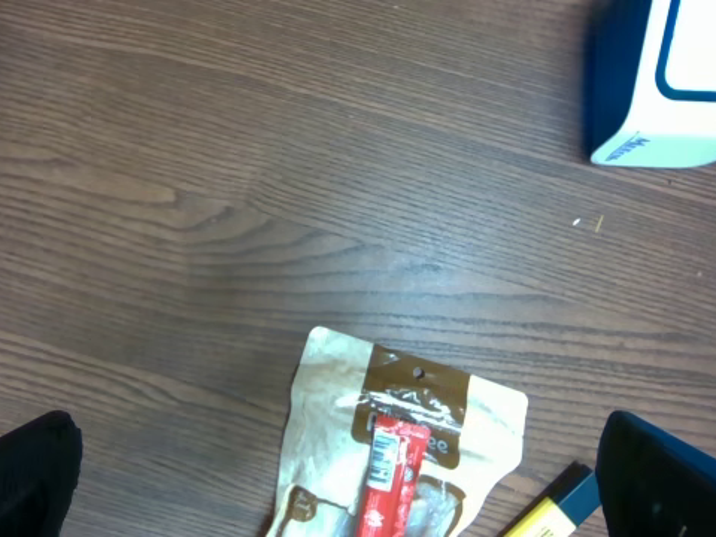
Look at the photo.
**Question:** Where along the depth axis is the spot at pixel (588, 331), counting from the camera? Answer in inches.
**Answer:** 13.5 in

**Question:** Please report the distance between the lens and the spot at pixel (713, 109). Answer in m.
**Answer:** 0.284 m

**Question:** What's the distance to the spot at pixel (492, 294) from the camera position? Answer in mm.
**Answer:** 339 mm

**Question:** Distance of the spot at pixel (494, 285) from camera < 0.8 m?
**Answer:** Yes

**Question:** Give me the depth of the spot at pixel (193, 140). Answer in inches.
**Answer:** 12.9 in

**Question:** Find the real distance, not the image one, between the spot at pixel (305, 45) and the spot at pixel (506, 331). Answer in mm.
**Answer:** 244 mm

